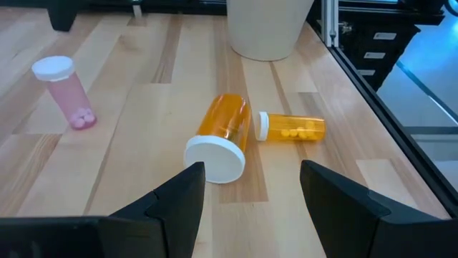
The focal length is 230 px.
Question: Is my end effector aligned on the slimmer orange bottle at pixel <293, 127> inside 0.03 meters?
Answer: no

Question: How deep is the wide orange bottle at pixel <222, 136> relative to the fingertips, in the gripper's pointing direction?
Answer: 5.9 centimeters

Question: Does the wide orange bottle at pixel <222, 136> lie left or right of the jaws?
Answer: left

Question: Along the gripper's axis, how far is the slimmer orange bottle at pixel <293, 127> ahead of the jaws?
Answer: 10.4 centimeters

